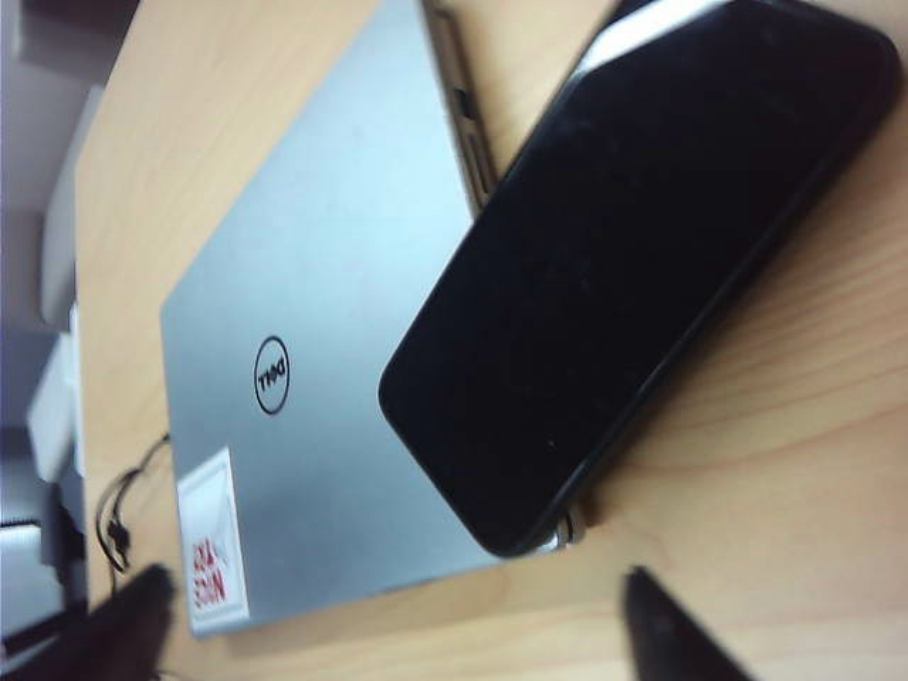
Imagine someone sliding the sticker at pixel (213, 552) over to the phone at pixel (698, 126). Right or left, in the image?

right

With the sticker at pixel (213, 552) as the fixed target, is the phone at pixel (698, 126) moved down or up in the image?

down

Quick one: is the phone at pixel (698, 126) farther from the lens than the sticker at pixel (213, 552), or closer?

closer

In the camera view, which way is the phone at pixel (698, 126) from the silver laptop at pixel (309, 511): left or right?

right

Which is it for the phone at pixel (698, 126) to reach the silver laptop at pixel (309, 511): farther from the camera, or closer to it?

farther

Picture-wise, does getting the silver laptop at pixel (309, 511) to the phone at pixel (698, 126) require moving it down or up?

up

